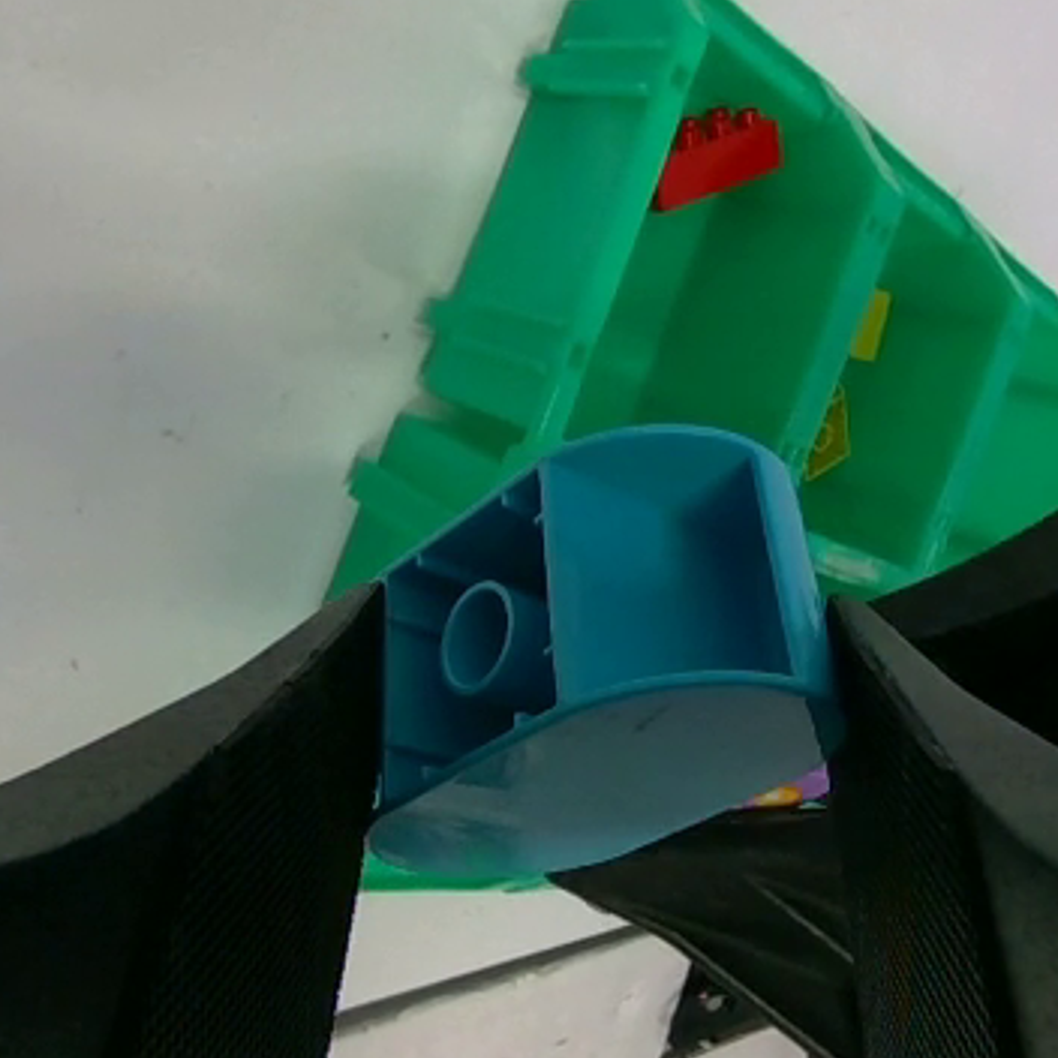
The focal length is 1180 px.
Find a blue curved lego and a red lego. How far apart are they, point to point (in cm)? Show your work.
Blue curved lego: pixel (608, 665), depth ~ 11.9 cm
Red lego: pixel (722, 148), depth ~ 43.2 cm
Difference in the image plane ~ 14.0 cm
Depth difference = 43.2 - 11.9 = 31.3 cm
Distance = sqrt(difference in the image plane**2 + depth difference**2) = sqrt(14.0**2 + 31.3**2) = 34.3 cm
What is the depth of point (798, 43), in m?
0.490
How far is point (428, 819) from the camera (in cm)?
13.4
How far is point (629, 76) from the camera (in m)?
0.359
